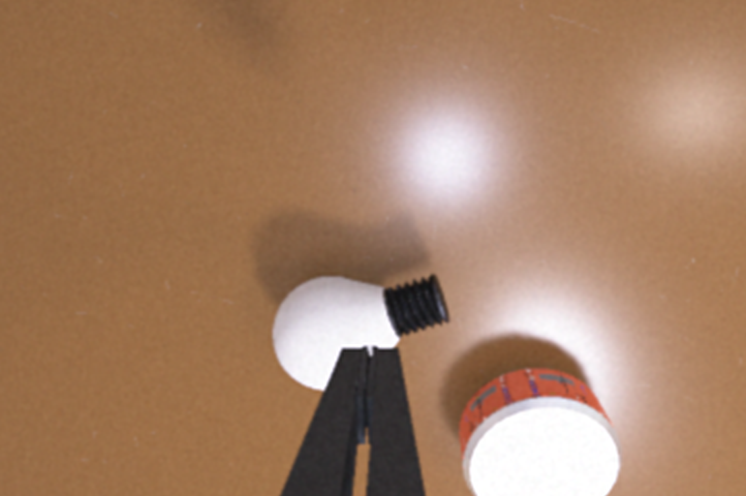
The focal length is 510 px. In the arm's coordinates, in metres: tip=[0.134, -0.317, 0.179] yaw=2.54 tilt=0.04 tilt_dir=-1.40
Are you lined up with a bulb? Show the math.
Bulb: at (350, 321)
Where the gripper would land: (389, 241)
Gap right in the image: about -0.016 m
Gap up in the image: about -0.022 m
Image right, in the arm's axes = (cos(yaw), sin(yaw)) = (cos(2.54), sin(2.54)) = (-0.824, 0.566)
Image up, in the arm's axes = (-sin(yaw), cos(yaw)) = (-0.566, -0.824)
Move = gap right * image right + gap up * image up = -0.016 * (-0.824, 0.566) + (-0.022) * (-0.566, -0.824) = (0.026, 0.009) m
Target = tip + move = (0.134, -0.317) + (0.026, 0.009) = (0.160, -0.308) m
Distance to move = sqrt(0.026^2 + 0.009^2) = 0.028 m
Lined up (within 0.02 m)? 0.028 >= 0.02, so no
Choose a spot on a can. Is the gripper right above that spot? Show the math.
Can: at (538, 445)
Where the gripper would land: (389, 241)
Gap right in the image: about 0.078 m
Gap up in the image: about -0.099 m
Image right, in the arm's axes = (cos(yaw), sin(yaw)) = (cos(2.54), sin(2.54)) = (-0.824, 0.566)
Image up, in the arm's axes = (-sin(yaw), cos(yaw)) = (-0.566, -0.824)
Move = gap right * image right + gap up * image up = 0.078 * (-0.824, 0.566) + (-0.099) * (-0.566, -0.824) = (-0.008, 0.126) m
Target = tip + move = (0.134, -0.317) + (-0.008, 0.126) = (0.126, -0.191) m
Distance to move = sqrt((-0.008)^2 + 0.126^2) = 0.126 m
Lined up (within 0.02 m)? 0.126 >= 0.02, so no
